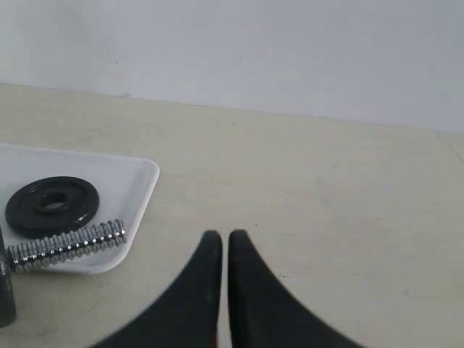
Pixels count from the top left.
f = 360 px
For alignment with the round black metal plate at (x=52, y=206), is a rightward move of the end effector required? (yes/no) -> No
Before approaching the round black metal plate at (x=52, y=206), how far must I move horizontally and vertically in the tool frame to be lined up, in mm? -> Left by 195 millimeters; down by 117 millimeters
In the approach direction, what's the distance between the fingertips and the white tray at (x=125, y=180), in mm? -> 319 millimeters
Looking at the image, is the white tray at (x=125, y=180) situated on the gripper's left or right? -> Left
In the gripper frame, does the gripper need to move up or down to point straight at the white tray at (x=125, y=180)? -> Down
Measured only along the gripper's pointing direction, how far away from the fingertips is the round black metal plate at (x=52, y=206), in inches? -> 10.2 inches
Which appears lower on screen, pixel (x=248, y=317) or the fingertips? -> Pixel (x=248, y=317)
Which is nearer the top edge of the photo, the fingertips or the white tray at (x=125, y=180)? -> The white tray at (x=125, y=180)
